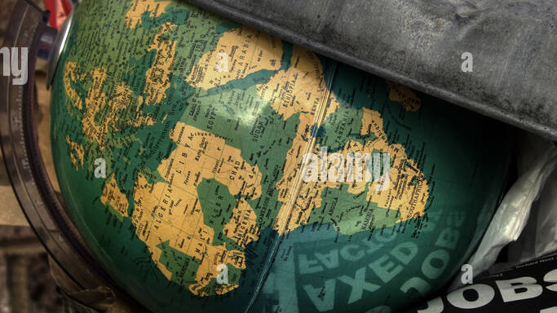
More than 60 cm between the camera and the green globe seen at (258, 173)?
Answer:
yes
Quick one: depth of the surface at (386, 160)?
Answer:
92.0 cm
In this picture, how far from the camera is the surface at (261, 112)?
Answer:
90.5 cm
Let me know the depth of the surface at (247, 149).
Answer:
90.6 cm
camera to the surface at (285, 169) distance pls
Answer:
90.6 cm
